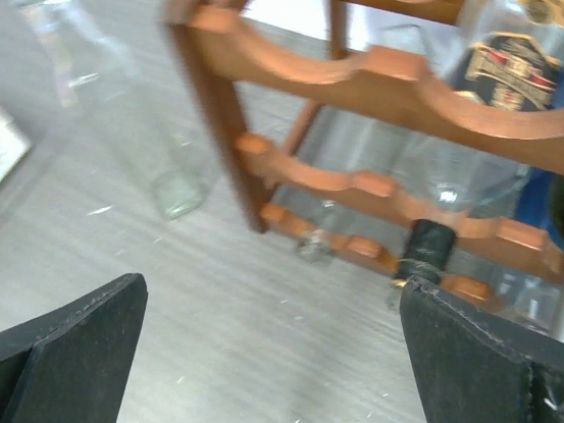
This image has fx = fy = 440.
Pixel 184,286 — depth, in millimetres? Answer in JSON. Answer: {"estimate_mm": 441}
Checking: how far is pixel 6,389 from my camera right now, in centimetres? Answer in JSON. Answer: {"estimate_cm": 7.4}
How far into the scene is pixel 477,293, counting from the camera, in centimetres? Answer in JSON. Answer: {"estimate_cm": 36.0}
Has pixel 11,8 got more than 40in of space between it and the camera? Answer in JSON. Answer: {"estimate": false}
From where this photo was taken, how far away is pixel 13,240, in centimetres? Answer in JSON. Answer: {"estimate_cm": 49.0}
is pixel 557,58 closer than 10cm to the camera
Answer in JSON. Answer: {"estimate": false}
